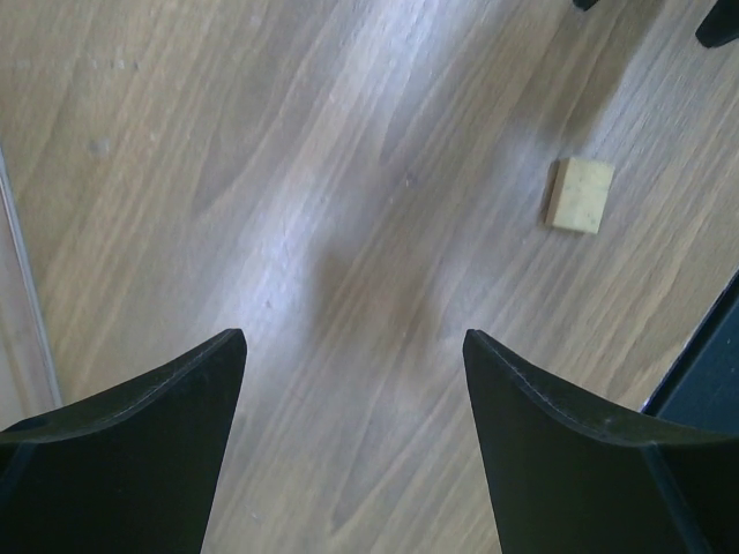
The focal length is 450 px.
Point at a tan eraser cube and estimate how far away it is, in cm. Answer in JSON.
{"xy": [583, 179], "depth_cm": 20.5}
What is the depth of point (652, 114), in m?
0.212
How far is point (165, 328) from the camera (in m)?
0.230
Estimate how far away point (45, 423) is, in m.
0.075
